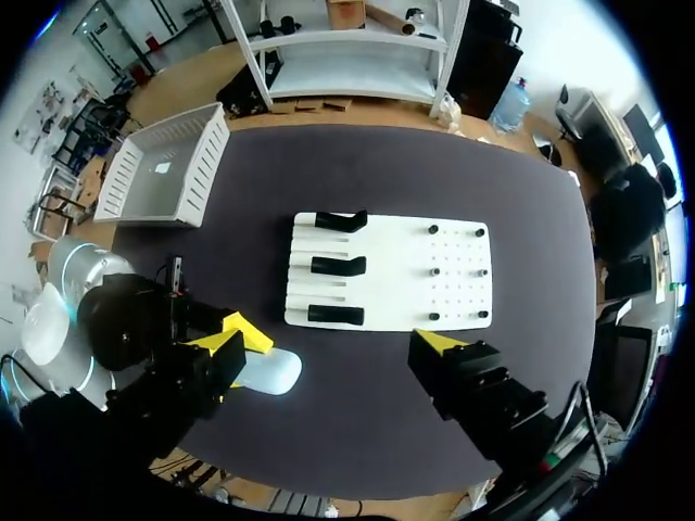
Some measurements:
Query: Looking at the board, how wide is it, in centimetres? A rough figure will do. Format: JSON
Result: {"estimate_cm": 16}
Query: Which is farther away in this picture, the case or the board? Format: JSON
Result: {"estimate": "board"}
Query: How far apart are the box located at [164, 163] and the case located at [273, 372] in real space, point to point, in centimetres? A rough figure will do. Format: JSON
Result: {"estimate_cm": 53}
